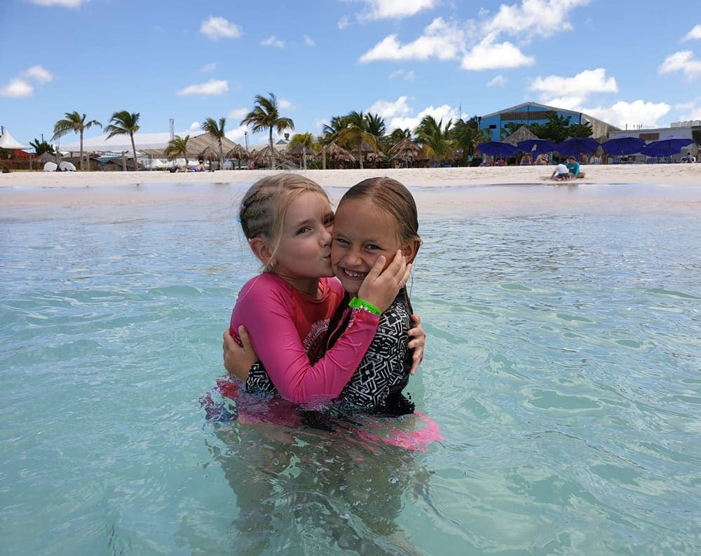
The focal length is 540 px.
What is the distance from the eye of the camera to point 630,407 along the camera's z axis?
2.72m

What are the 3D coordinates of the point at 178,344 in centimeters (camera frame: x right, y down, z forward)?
(-123, 48, 387)

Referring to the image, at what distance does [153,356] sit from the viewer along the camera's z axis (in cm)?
361

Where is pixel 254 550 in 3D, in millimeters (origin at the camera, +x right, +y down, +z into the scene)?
(-309, 872, 1738)

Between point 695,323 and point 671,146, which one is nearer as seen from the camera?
point 695,323

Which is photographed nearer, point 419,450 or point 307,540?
point 307,540

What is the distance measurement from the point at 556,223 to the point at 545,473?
9251 millimetres

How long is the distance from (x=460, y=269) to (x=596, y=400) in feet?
11.8

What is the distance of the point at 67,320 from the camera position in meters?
4.38

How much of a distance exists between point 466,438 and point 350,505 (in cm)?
77

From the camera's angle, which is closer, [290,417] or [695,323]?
[290,417]

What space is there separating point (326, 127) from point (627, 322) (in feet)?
167

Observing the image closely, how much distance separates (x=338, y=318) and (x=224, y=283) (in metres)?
3.67

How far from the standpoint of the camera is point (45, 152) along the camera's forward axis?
233 ft

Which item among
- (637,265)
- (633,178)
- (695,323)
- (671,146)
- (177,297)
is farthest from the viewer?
(671,146)

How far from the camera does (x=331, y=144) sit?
49188 millimetres

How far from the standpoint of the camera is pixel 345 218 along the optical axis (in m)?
1.94

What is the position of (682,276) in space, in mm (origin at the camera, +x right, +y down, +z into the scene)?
(3365, -11, 5504)

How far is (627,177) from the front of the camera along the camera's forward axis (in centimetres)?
2603

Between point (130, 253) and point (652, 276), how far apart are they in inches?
251

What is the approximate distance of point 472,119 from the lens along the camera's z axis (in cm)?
5900

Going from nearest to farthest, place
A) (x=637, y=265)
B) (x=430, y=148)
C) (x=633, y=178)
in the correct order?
1. (x=637, y=265)
2. (x=633, y=178)
3. (x=430, y=148)

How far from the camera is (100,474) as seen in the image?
218 centimetres
